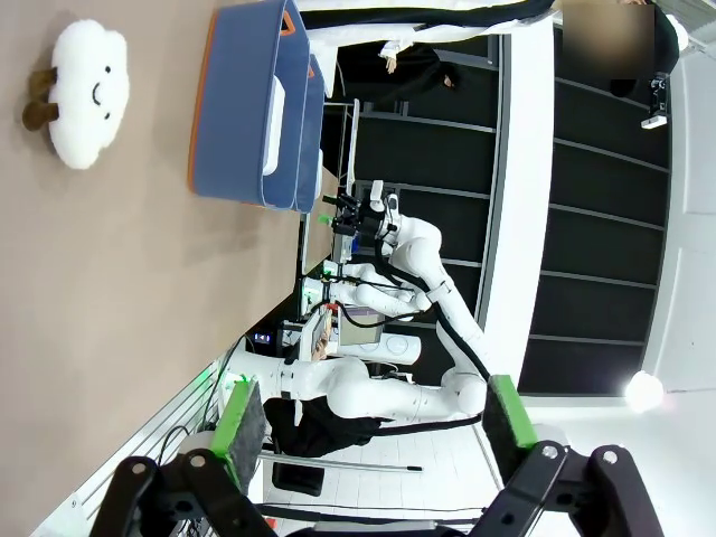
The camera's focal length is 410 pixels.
Query: Find the distance between the surface at (425, 403) and the camera.
1. 99.1 cm
2. 51.7 cm
Result: 1
Query: Estimate, in the real 3D scene, the distance from the basket at pixel (229, 105) to the surface at (252, 224).
1. 79.4 cm
2. 31.5 cm
3. 126.1 cm
4. 50.0 cm
Result: 2
Query: How far is the basket at pixel (229, 105) from me, looking through this camera?
1. 19.6 cm
2. 28.8 cm
3. 13.3 cm
4. 42.5 cm
Result: 4
Query: Is the surface at (621, 427) more remote from the camera than the cloud plush at pixel (81, 90)?
1. Yes
2. No
Result: 1
Query: depth of the surface at (601, 465)
1. 3.7 cm
2. 13.4 cm
3. 5.6 cm
4. 8.7 cm
Result: 4
Query: I wonder if the surface at (252, 224) is further away from the camera than the surface at (114, 437).
1. Yes
2. No
Result: 1
Query: what is distance of the surface at (158, 280) to the camera
1. 62.6 cm
2. 39.7 cm
Result: 2
Query: Give me the range from the camera to the surface at (406, 60).
1. 59.6 cm
2. 251.1 cm
3. 122.3 cm
4. 29.0 cm
Result: 2
